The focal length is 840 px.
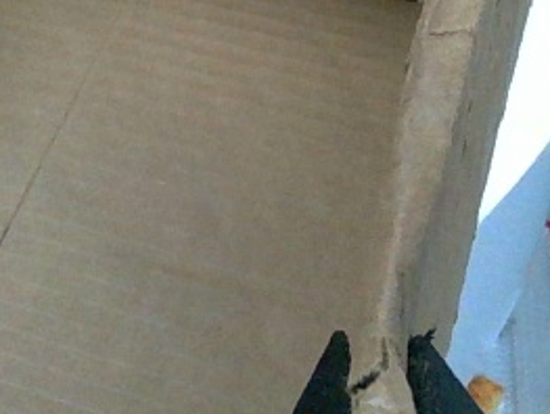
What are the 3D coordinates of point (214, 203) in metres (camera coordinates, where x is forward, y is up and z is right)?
(0.291, 0.001, -0.021)

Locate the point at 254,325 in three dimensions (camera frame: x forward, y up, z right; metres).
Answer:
(0.268, -0.037, -0.006)

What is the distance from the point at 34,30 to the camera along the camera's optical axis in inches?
13.19

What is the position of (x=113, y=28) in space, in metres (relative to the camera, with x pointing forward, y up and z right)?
(0.331, 0.071, -0.064)

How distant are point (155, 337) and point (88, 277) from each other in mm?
32

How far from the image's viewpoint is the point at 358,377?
0.081 metres

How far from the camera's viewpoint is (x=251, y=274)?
0.907ft

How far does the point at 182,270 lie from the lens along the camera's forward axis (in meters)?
0.280

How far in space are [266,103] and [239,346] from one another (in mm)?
93

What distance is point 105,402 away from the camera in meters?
0.260

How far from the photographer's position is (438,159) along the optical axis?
0.083 m

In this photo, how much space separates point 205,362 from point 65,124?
0.109m

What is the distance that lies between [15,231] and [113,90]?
2.54 inches

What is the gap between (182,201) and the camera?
0.292m

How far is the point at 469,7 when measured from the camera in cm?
9.0

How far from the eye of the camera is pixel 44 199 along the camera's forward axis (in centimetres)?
29.8
